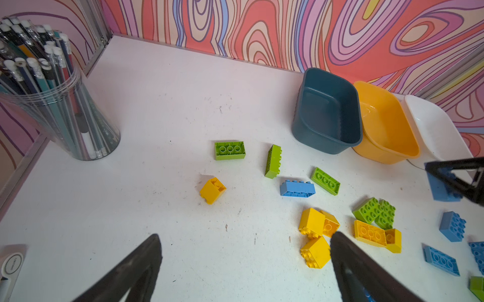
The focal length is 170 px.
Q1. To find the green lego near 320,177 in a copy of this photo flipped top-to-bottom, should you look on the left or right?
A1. right

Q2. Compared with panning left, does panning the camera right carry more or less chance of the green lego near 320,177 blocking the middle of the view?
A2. more

